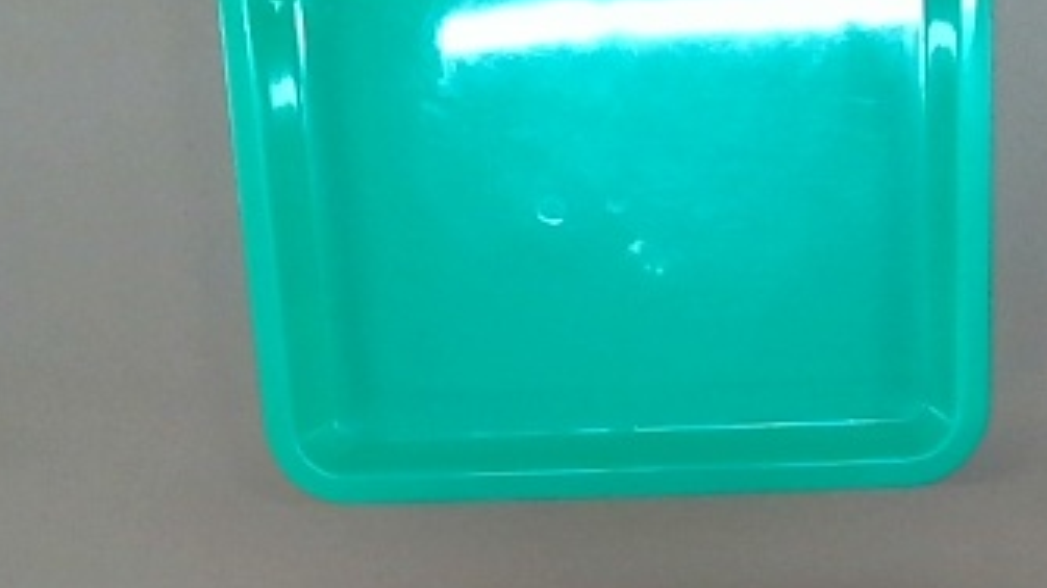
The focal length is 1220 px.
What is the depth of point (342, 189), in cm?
56.5
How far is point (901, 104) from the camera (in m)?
0.55
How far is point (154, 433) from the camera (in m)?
0.59
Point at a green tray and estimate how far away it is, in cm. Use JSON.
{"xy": [607, 186], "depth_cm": 56.0}
